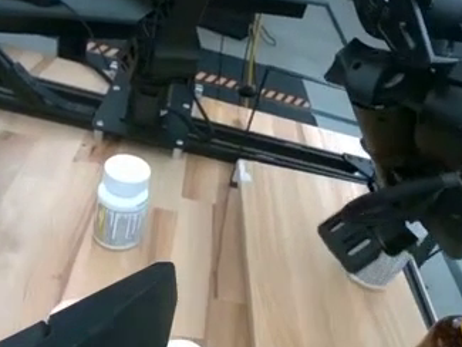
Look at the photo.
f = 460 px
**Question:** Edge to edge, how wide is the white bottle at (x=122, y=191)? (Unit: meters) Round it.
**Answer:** Approx. 0.05 m

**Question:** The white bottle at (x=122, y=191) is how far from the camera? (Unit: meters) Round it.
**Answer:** Approx. 0.45 m

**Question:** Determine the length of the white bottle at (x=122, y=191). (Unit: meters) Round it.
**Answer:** Approx. 0.10 m

